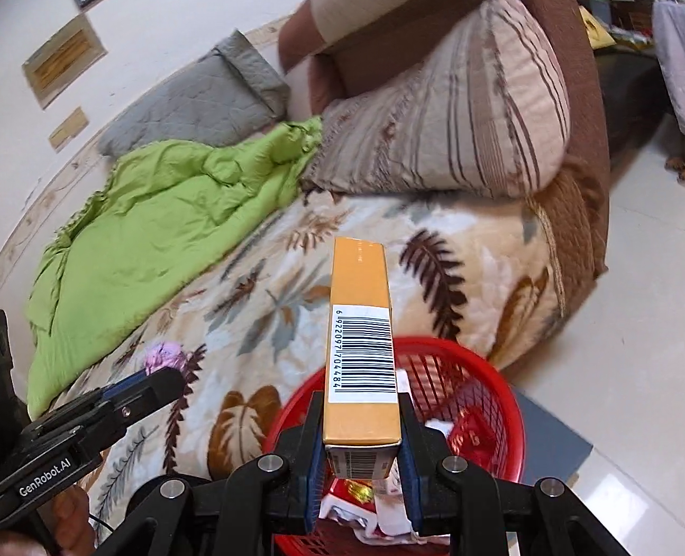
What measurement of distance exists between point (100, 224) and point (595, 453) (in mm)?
1435

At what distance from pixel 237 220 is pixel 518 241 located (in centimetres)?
62.6

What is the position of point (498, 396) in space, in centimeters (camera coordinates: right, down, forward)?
(10.7, 7.9, 19.3)

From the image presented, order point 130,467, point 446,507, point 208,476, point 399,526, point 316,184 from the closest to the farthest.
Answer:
point 446,507, point 399,526, point 208,476, point 130,467, point 316,184

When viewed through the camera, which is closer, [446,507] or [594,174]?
[446,507]

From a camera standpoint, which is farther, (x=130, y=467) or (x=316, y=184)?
(x=316, y=184)

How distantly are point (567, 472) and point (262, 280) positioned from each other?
51.9cm

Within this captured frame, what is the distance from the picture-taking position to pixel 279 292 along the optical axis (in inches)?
17.48

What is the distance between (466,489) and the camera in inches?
2.58

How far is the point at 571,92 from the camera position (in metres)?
0.34

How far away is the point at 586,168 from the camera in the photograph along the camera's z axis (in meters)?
0.34

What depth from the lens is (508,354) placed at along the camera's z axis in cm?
39.6

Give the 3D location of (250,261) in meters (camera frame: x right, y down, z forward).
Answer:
(-0.180, -0.034, 0.622)

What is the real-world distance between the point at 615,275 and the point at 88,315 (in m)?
1.45

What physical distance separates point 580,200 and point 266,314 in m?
0.46

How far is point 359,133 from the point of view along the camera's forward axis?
611mm

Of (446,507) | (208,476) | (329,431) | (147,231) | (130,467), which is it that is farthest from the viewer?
(147,231)

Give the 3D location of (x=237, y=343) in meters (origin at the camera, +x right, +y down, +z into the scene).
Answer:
(-0.139, 0.084, 0.406)

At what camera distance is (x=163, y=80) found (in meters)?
0.88

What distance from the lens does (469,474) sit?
7.1 centimetres

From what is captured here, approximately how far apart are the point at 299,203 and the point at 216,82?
59.3 cm

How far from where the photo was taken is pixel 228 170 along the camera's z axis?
780 mm
